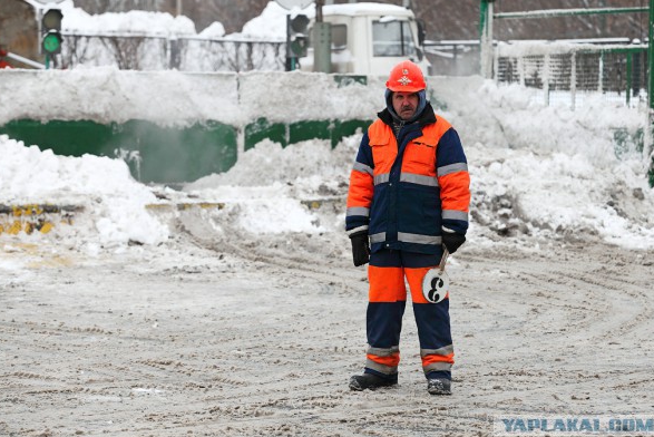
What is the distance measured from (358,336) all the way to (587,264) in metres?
4.35

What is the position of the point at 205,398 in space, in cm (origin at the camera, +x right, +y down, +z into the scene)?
(-69, 102, 707)

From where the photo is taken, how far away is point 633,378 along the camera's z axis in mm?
7543

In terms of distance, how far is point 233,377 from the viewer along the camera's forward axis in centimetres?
770

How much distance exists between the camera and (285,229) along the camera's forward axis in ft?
45.2

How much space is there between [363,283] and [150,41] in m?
24.7

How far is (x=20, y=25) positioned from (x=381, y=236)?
15932 mm

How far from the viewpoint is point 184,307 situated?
10.4 m

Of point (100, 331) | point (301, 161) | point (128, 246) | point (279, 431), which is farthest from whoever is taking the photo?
point (301, 161)

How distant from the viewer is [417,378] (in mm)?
7671

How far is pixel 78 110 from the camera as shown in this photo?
14.5 meters

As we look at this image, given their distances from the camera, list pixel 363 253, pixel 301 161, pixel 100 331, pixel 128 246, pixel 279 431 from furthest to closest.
pixel 301 161 > pixel 128 246 > pixel 100 331 > pixel 363 253 > pixel 279 431

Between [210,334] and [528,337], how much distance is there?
2.34 metres

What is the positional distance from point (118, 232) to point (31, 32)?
10.3m

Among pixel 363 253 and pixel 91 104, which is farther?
pixel 91 104

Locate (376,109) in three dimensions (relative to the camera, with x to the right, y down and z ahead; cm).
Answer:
(64, -143, 1646)

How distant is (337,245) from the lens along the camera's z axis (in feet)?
43.7

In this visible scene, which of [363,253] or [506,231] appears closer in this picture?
[363,253]

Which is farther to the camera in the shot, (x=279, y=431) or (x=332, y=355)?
(x=332, y=355)

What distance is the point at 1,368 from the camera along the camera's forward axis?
312 inches

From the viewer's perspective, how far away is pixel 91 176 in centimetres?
1390

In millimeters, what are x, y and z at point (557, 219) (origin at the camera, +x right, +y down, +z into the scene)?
(2655, 6, 14431)

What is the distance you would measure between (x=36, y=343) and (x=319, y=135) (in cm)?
771
